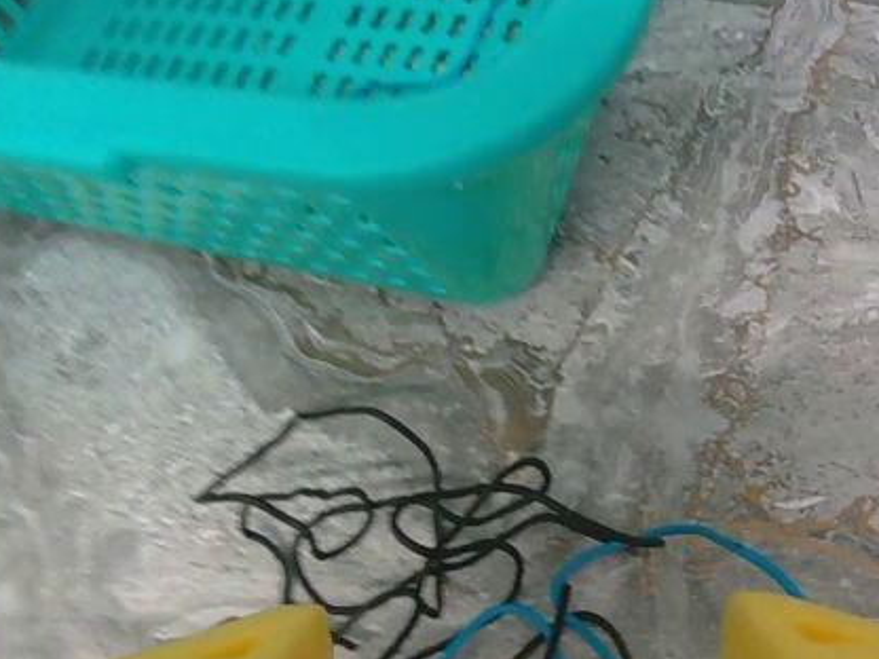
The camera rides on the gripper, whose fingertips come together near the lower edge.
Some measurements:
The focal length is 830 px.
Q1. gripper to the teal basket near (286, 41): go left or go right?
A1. Hmm, left.

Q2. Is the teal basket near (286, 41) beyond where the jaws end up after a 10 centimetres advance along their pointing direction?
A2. yes

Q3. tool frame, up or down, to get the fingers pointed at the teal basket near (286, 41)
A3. Shift up.

